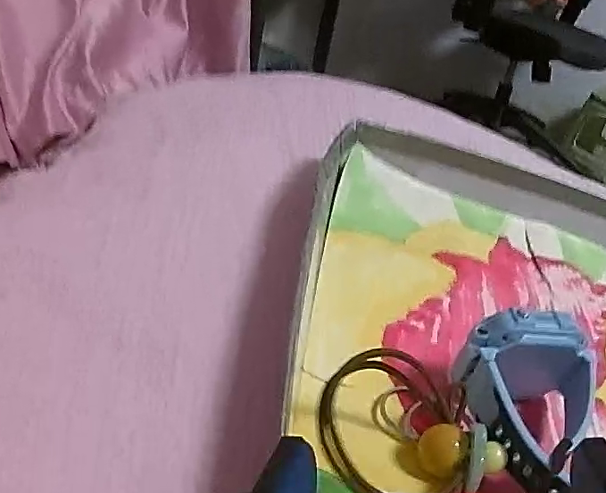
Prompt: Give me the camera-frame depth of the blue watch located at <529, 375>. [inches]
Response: 7.6 inches.

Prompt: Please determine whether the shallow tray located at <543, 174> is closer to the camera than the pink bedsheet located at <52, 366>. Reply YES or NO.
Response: NO.

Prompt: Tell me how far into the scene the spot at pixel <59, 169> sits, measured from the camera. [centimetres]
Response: 31.2 centimetres.

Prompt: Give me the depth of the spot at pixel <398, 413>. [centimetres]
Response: 19.2 centimetres.

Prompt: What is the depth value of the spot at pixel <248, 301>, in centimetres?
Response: 23.1 centimetres.

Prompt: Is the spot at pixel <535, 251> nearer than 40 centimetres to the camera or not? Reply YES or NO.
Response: YES.

